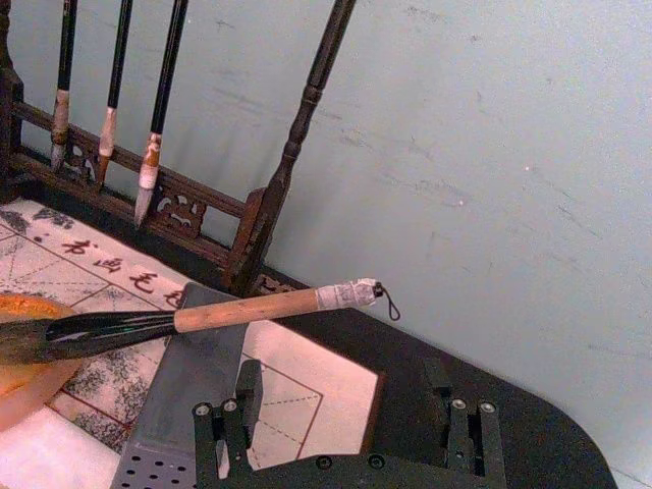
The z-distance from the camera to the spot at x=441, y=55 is 0.344 meters.
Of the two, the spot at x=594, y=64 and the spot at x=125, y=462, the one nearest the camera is the spot at x=125, y=462.
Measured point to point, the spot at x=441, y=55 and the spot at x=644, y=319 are 0.309 meters apart.
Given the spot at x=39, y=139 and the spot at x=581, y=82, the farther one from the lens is the spot at x=39, y=139.
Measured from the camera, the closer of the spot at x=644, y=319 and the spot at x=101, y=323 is the spot at x=101, y=323.
